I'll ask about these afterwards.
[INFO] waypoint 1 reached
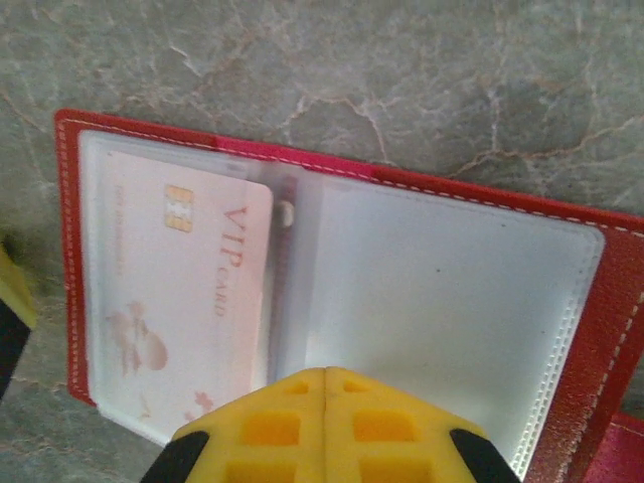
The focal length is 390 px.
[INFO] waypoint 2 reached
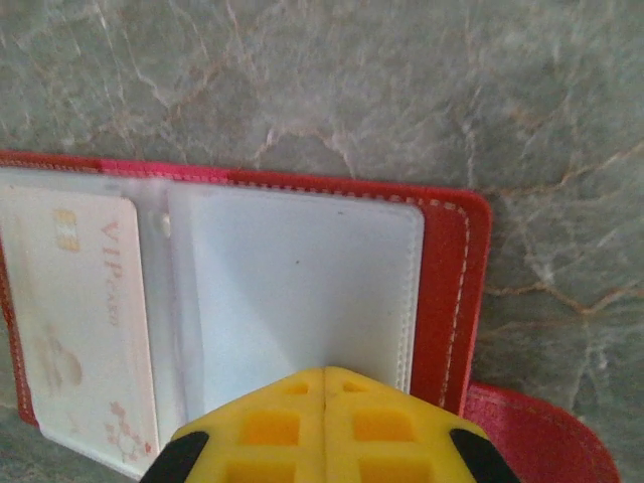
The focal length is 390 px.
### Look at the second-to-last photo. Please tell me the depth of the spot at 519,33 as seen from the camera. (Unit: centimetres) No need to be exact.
7

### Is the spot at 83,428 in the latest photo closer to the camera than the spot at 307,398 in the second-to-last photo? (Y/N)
N

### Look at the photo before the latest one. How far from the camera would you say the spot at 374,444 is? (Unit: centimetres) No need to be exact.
6

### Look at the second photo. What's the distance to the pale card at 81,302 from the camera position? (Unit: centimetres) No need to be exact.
12

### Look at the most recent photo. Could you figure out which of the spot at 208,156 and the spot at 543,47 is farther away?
spot at 208,156

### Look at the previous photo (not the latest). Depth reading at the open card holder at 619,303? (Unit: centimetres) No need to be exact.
8

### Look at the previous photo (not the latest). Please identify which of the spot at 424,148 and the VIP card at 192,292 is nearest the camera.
spot at 424,148

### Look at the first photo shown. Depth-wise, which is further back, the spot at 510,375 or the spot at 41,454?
spot at 41,454

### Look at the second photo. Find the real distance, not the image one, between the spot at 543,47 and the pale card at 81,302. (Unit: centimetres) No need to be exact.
14

